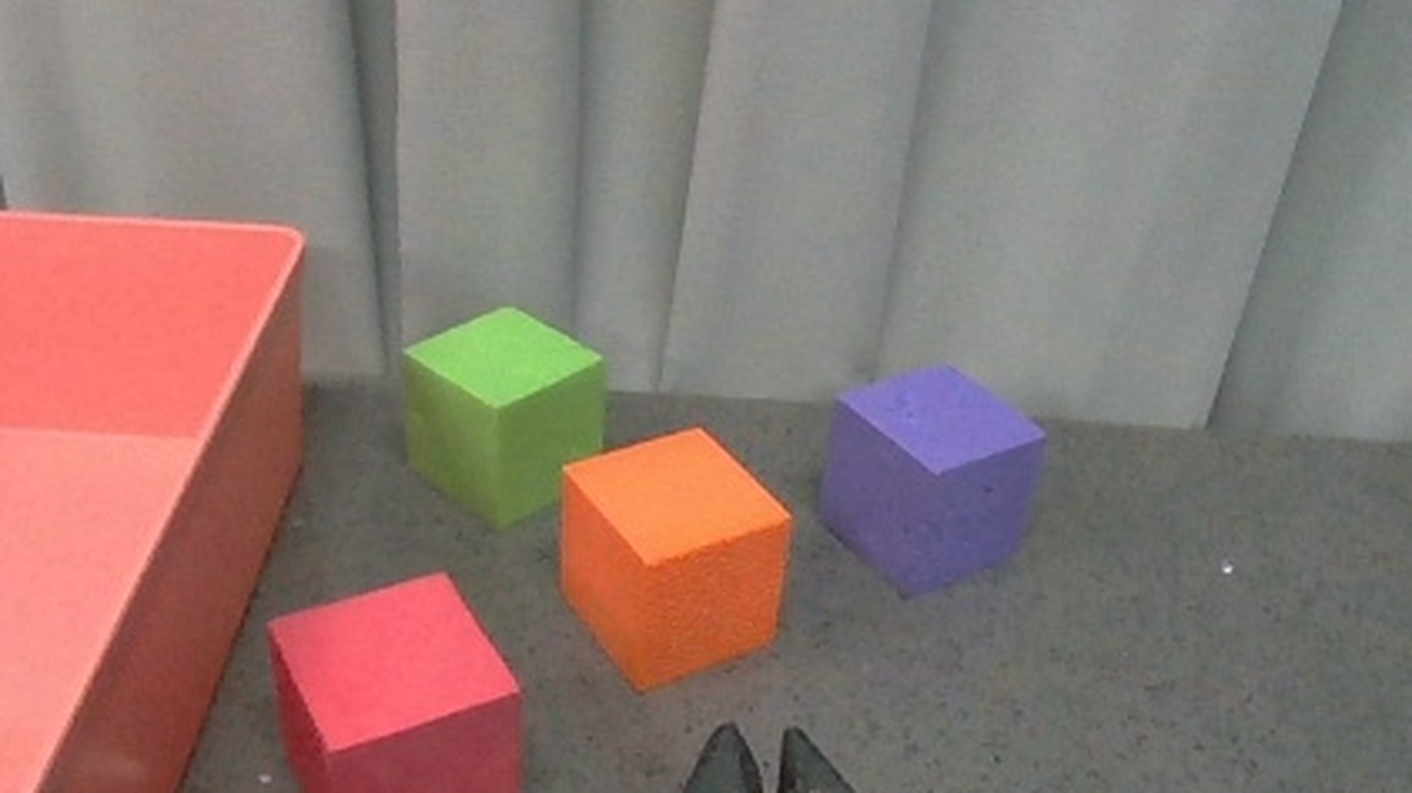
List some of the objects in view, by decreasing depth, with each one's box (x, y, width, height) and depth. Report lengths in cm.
green cube: [405, 308, 201, 217], 52.1 cm
purple cube: [823, 365, 221, 231], 49.7 cm
orange cube: [562, 428, 231, 261], 44.9 cm

